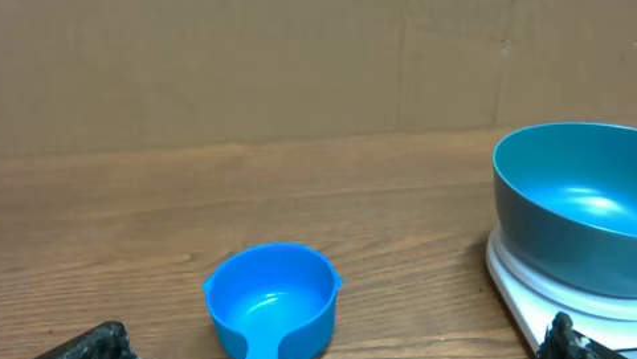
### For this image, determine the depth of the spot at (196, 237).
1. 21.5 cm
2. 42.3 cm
2. 42.3 cm

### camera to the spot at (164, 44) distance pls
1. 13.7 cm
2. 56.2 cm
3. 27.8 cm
2. 56.2 cm

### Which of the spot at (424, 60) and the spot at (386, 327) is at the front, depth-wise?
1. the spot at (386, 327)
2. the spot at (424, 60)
1. the spot at (386, 327)

